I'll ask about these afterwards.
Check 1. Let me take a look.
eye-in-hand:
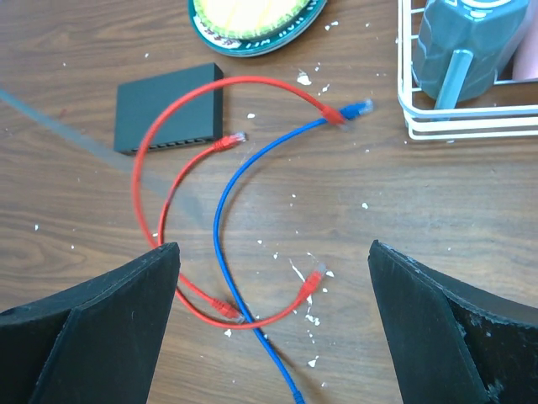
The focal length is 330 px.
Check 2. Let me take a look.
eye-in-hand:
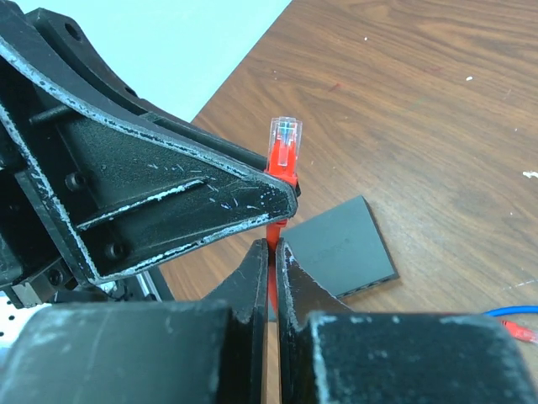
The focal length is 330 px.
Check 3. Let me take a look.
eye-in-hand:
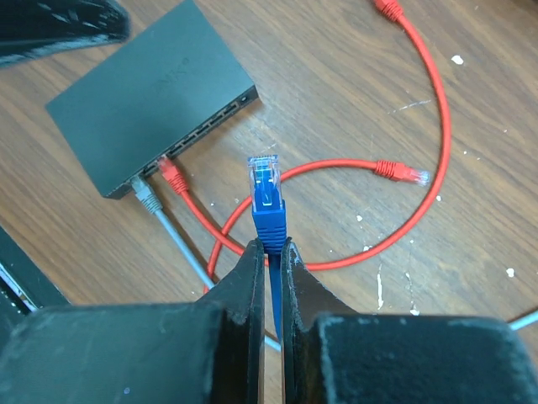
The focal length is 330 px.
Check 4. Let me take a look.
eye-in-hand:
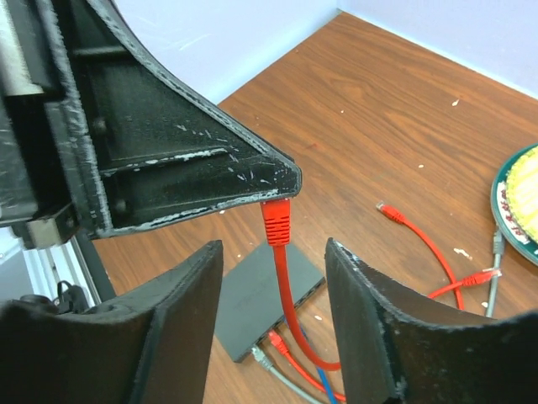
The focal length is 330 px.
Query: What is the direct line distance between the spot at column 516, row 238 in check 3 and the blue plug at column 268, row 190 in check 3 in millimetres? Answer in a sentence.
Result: The distance is about 248 mm.
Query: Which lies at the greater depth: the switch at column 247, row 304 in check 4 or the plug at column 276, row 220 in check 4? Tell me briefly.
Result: The switch, by depth.
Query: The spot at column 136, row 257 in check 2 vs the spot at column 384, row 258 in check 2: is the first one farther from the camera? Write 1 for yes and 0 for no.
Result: 0
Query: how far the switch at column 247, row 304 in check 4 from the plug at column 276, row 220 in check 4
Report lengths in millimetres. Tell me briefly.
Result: Straight line: 322 mm.
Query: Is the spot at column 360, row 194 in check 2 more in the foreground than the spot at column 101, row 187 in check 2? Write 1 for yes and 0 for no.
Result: 0
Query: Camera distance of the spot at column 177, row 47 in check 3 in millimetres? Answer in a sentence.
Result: That's 278 mm.
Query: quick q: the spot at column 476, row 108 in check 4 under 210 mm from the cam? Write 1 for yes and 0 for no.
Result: 0
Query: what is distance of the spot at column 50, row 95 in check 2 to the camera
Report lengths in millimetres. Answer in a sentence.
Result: It's about 109 mm away.
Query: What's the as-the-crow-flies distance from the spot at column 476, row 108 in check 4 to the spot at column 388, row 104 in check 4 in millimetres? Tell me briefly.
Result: Close to 136 mm.
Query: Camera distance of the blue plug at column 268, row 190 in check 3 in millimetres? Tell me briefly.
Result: 125 mm or so.
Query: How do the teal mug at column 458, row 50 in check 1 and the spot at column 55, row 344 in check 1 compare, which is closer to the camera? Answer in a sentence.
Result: The nearer one is the spot at column 55, row 344 in check 1.
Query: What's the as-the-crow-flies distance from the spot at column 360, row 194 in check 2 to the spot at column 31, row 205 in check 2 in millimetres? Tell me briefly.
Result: 358 mm
